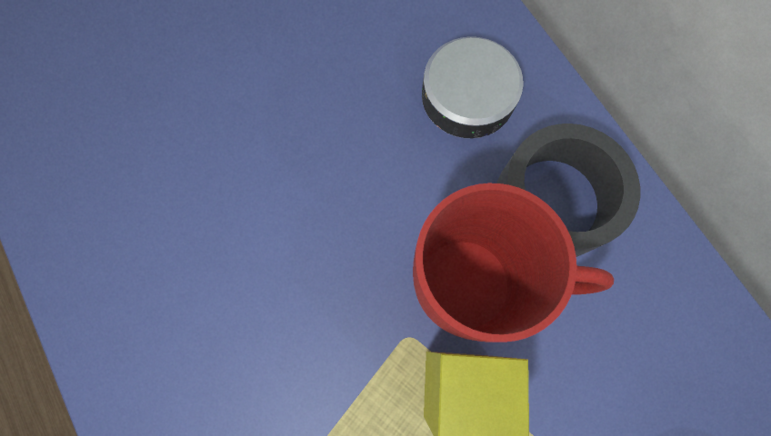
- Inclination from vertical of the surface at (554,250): 1 degree
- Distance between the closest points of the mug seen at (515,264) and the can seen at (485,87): 8.6 centimetres
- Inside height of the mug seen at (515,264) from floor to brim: 11.9 centimetres
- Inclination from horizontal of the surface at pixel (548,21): 90 degrees
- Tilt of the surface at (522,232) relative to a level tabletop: 87 degrees
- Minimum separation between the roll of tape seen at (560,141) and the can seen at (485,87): 2.8 centimetres
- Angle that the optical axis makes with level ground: 75 degrees
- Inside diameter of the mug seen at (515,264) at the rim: 8.6 centimetres
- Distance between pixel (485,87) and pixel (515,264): 15.1 centimetres
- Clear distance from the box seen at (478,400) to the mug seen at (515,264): 0.8 centimetres
